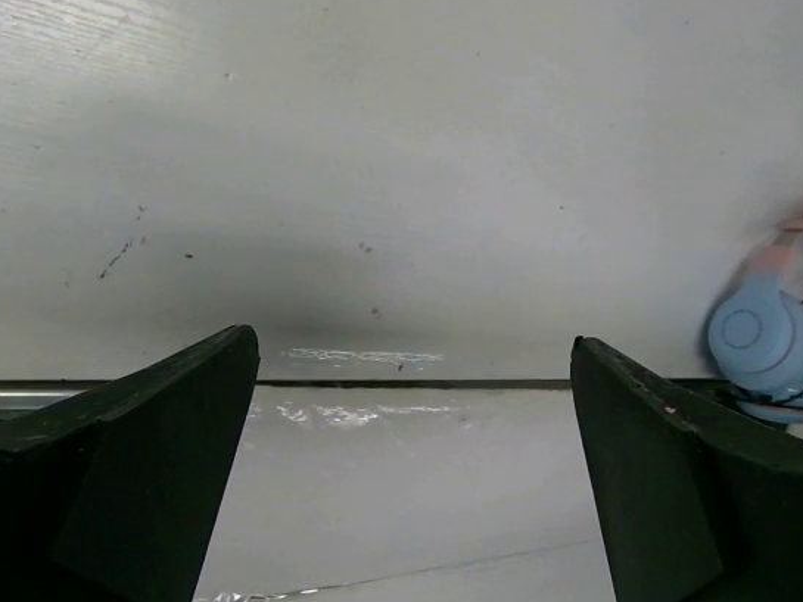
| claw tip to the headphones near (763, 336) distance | 41.9 centimetres |
